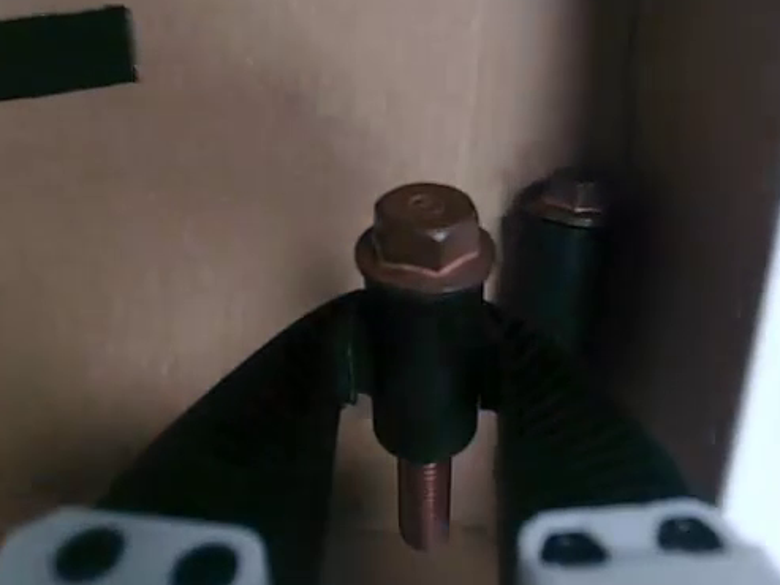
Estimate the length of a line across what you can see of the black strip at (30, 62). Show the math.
Real size ≈ 1.9 cm
Endpoints: (25, 17), (35, 97)
Size in the image = sqrt((35 - 25)^2 + (97 - 17)^2) = 81 px
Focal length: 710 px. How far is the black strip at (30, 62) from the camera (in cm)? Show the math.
Distance = focal length * real size / size in the image = 710 * 1.9 / 81 = 16.7 cm
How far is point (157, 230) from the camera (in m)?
0.173
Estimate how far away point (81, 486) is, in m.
0.179
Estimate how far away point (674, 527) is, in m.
0.081
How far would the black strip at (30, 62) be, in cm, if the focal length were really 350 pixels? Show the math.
Distance = focal length * real size / size in the image = 350 * 1.9 / 81 = 8.2 cm
